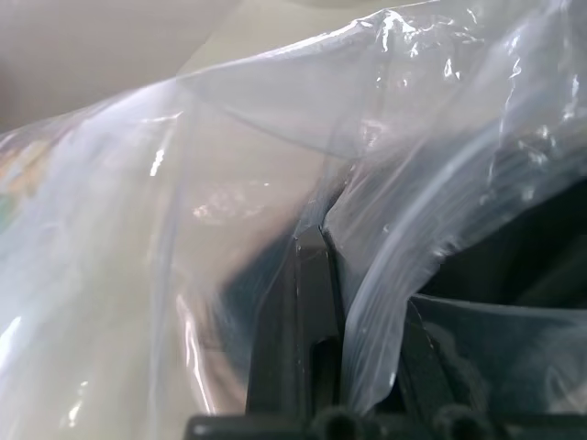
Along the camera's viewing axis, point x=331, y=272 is 7.2 cm out.
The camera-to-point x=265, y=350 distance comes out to 6.1 cm.
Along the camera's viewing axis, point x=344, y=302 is 6.8 cm out.
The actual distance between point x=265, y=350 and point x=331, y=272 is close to 2.0 cm.
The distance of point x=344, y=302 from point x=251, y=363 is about 2.0 cm.
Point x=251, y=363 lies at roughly 6.1 cm from the camera.
